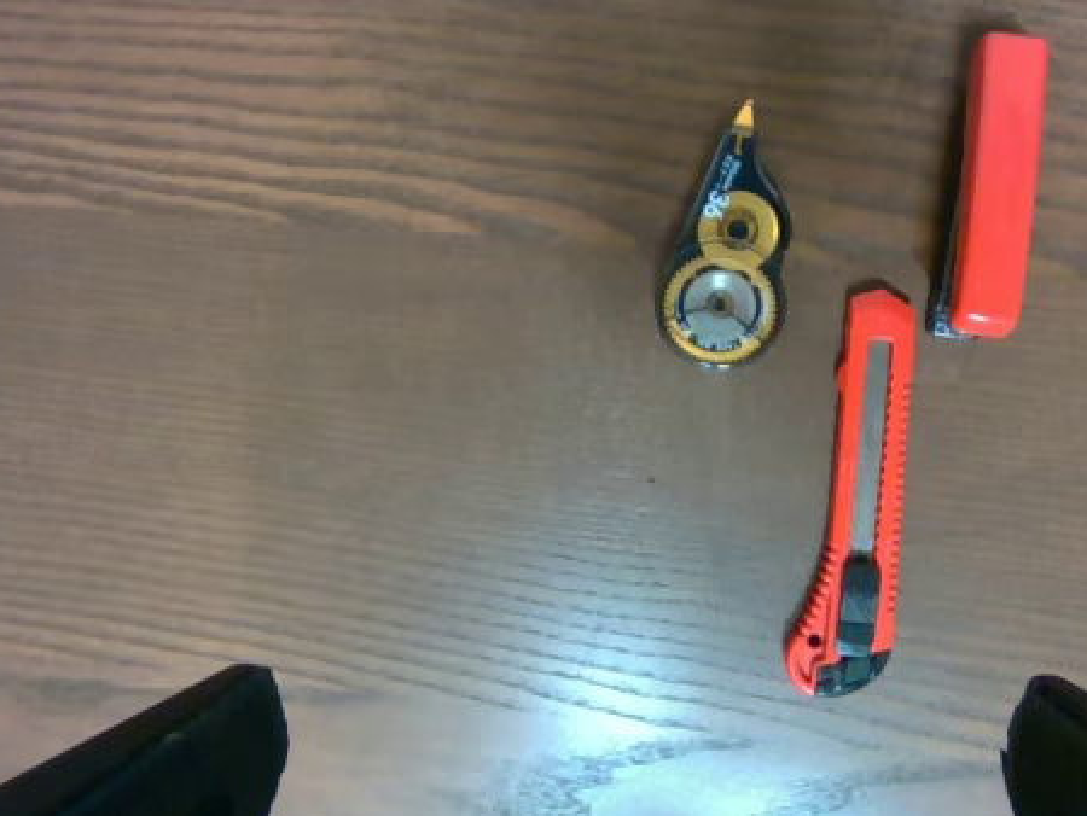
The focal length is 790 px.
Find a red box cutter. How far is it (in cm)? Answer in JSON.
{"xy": [841, 636], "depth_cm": 28.3}
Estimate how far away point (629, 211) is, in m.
0.298
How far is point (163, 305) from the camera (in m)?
0.311
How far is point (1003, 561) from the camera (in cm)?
29.0
